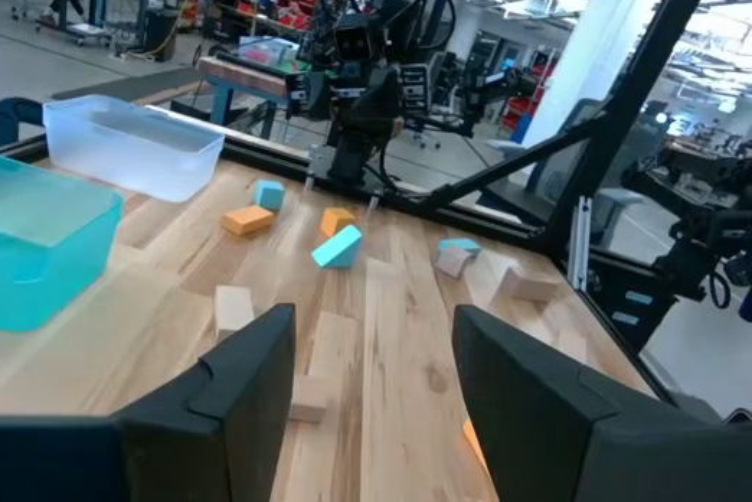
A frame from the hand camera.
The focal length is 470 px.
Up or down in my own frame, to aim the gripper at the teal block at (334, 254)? down
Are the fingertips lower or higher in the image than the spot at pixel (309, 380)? higher
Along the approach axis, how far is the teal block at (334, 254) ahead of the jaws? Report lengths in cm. 38.4 centimeters
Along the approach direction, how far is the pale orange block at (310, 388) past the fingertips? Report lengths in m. 0.176 meters
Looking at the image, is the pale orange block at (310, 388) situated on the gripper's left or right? left
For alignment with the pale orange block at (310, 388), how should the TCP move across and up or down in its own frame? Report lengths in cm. 3.1 centimeters left; 14.9 centimeters down
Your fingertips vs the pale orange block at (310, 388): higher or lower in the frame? higher
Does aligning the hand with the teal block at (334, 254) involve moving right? no
